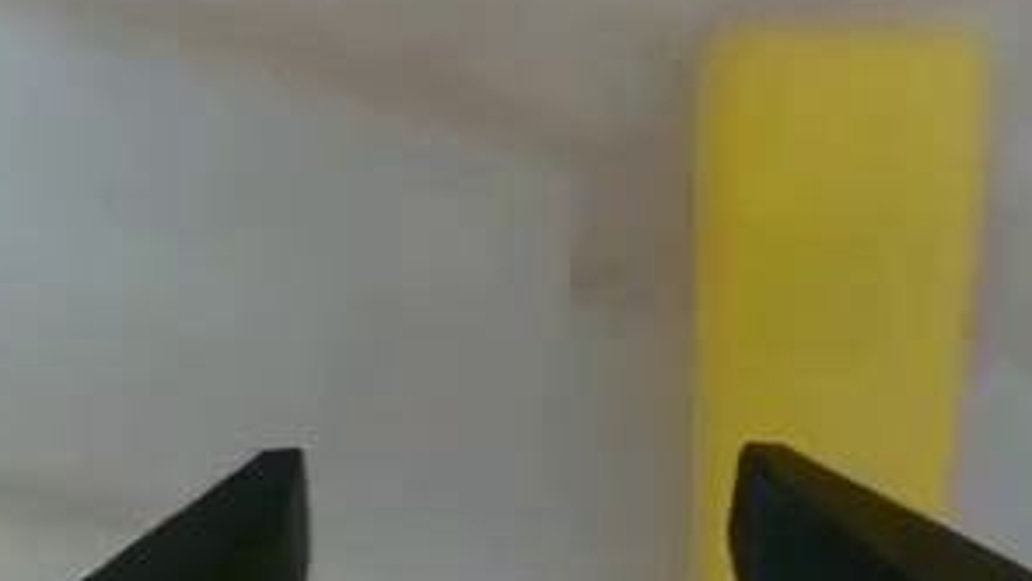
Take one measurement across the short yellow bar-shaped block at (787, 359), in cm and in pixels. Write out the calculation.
Real size ≈ 3.1 cm
Edges: (691, 357), (964, 363)
Apparent size = sqrt((964 - 691)^2 + (363 - 357)^2) = 273 px
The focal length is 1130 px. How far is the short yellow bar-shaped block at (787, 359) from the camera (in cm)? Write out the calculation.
Distance from the camera = focal length * real size / apparent size = 1130 * 3.1 / 273 = 12.8 cm
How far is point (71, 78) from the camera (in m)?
0.125
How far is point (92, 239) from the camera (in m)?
0.132
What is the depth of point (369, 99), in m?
0.126
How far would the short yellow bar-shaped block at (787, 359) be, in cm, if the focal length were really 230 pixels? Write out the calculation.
Distance from the camera = focal length * real size / apparent size = 230 * 3.1 / 273 = 2.6 cm
